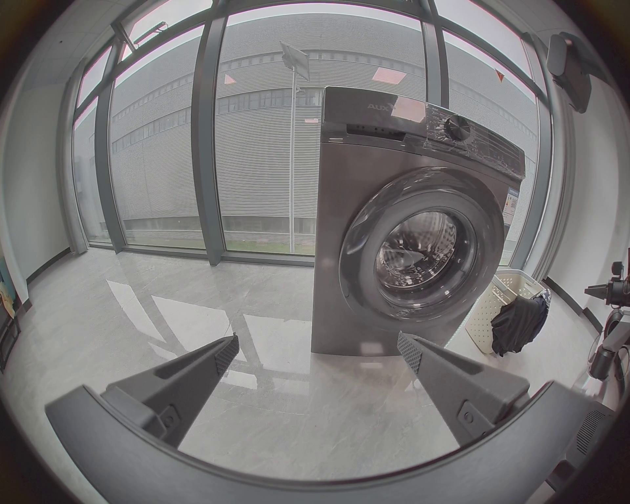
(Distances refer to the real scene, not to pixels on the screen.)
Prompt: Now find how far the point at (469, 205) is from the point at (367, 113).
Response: 0.311 m.

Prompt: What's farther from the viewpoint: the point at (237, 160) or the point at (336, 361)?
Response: The point at (237, 160).

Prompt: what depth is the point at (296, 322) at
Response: 0.781 m.

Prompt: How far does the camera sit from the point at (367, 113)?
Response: 0.265 m.

